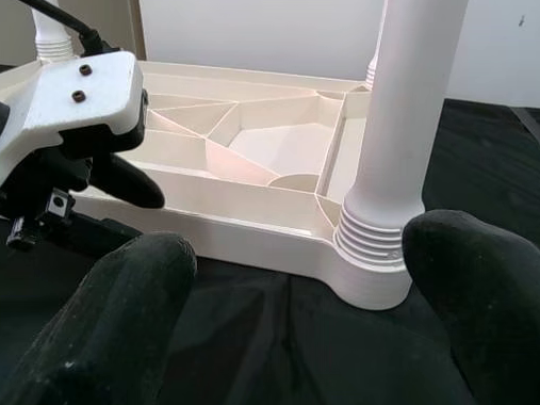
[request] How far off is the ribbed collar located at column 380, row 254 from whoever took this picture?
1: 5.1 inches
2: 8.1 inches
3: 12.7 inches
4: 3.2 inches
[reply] 2
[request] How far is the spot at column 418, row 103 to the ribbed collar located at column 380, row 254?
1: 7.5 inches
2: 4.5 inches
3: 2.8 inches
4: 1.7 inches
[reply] 3
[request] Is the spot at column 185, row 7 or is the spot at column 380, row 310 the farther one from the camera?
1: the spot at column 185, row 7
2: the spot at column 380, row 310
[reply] 1
